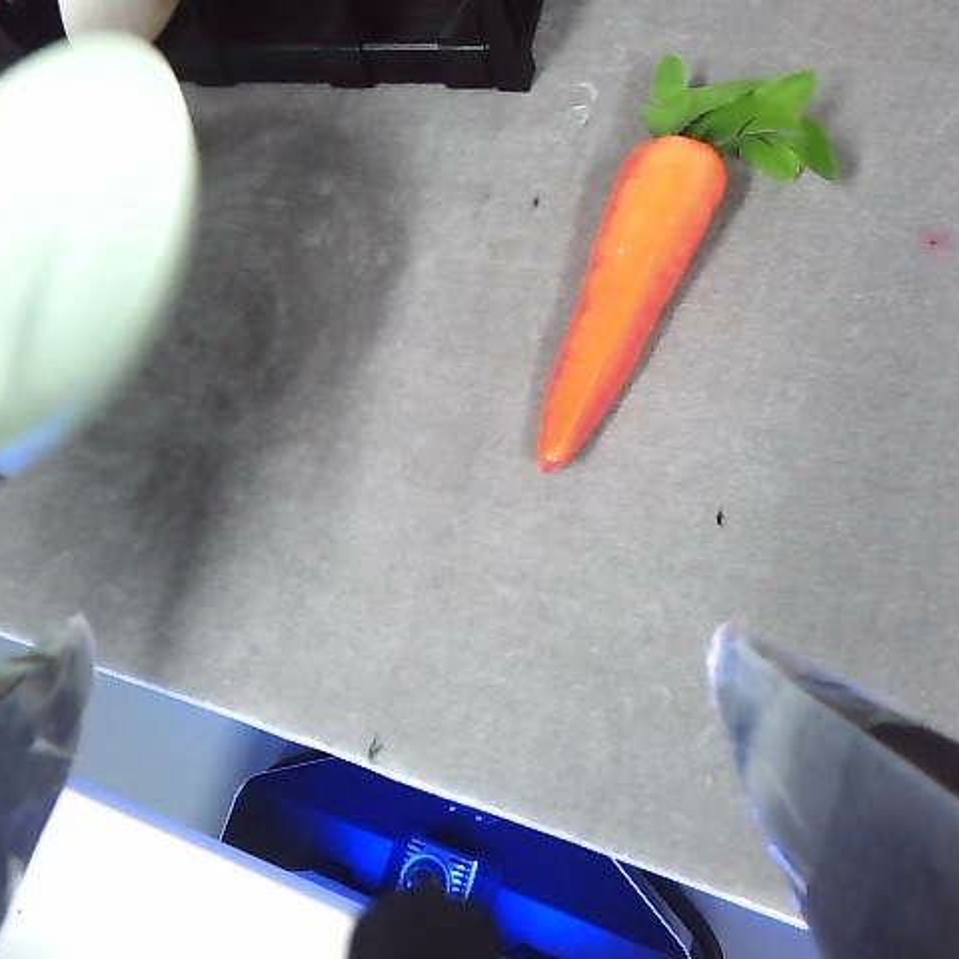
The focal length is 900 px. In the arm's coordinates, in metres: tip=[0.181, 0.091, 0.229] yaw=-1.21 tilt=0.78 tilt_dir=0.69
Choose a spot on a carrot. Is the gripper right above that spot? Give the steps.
Carrot: at (628, 290)
Spot straight below the gripper: (590, 753)
Gap right in the image ≈ 0.029 m
Gap up in the image ≈ 0.168 m
Image right, in the arm's axes = (cos(yaw), sin(yaw)) = (cos(-1.21), sin(-1.21)) = (0.353, -0.936)
Image up, in the arm's axes = (-sin(yaw), cos(yaw)) = (0.936, 0.353)
Move = gap right × image right + gap up × image up = 0.029 × (0.353, -0.936) + 0.168 × (0.936, 0.353) = (0.167, 0.032) m
Goal = tip + move = (0.181, 0.091) + (0.167, 0.032) = (0.348, 0.123) m
Distance to move = √(0.167² + 0.032²) = 0.170 m
Lined up (within 0.02 m)? 0.170 ≥ 0.02, so no
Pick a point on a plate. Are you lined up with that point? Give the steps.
Plate: at (24, 242)
Spot straight below the gripper: (590, 753)
Gap right in the image ≈ -0.225 m
Gap up in the image ≈ 0.213 m
Image right, in the arm's axes = (cos(yaw), sin(yaw)) = (cos(-1.21), sin(-1.21)) = (0.353, -0.936)
Image up, in the arm's axes = (-sin(yaw), cos(yaw)) = (0.936, 0.353)
Move = gap right × image right + gap up × image up = -0.225 × (0.353, -0.936) + 0.213 × (0.936, 0.353) = (0.120, 0.286) m
Goal = tip + move = (0.181, 0.091) + (0.120, 0.286) = (0.301, 0.377) m
Distance to move = √(0.120² + 0.286²) = 0.310 m
Lined up (within 0.02 m)? 0.310 ≥ 0.02, so no
